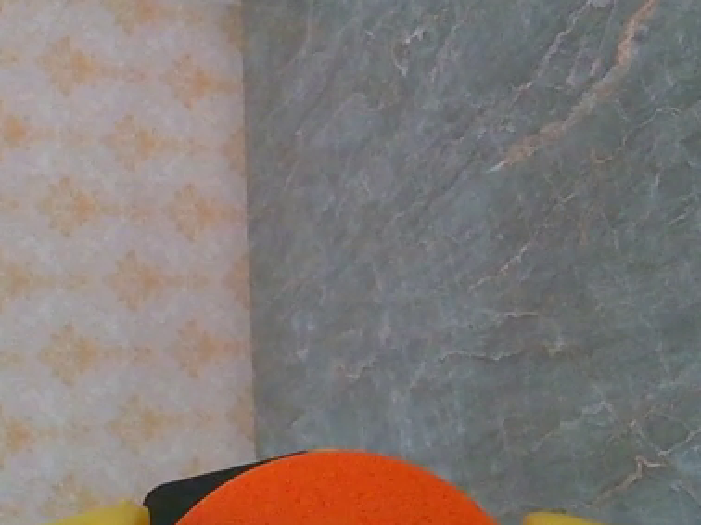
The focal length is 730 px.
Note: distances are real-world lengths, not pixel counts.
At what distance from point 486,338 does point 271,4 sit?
40.3 centimetres

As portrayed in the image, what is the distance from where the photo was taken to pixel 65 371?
2.257 feet

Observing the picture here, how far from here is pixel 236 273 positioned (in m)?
0.780

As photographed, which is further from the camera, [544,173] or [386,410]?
[386,410]

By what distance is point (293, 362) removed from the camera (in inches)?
24.17

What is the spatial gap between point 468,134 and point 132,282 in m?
0.434

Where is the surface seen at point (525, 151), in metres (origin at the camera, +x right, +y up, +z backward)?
(0.090, 0.057, -0.373)

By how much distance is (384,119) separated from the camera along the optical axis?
490 millimetres

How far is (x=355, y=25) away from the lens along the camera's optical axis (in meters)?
0.527

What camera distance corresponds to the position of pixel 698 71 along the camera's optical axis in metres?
0.289

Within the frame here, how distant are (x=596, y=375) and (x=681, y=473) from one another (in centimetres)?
5.6

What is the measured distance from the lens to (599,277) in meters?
0.332

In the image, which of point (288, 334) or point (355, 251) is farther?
point (288, 334)

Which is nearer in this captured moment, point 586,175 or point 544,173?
point 586,175

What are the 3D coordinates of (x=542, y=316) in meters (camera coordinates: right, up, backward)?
(0.096, -0.027, -0.362)

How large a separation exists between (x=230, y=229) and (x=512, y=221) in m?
0.455

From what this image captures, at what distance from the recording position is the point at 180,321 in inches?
29.42

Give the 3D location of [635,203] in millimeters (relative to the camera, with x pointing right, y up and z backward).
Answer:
(123, 26, -315)

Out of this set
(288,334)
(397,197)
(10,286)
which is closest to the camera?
(397,197)

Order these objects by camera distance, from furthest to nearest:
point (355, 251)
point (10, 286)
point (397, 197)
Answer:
1. point (10, 286)
2. point (355, 251)
3. point (397, 197)

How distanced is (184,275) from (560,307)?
48.6cm

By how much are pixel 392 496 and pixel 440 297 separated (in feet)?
1.173

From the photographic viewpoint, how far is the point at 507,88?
1.268 feet
